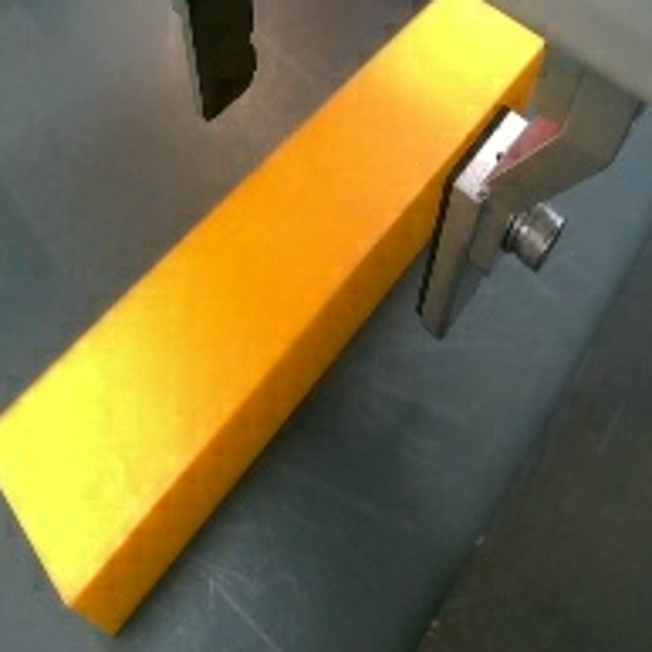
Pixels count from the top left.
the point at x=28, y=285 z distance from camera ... 16.9 cm
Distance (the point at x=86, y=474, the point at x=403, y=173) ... 10.2 cm
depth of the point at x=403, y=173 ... 15.3 cm
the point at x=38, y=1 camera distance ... 22.2 cm
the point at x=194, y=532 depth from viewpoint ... 14.2 cm
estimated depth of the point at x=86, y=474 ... 11.3 cm
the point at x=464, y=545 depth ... 15.2 cm
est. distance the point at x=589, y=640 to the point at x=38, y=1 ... 26.4 cm
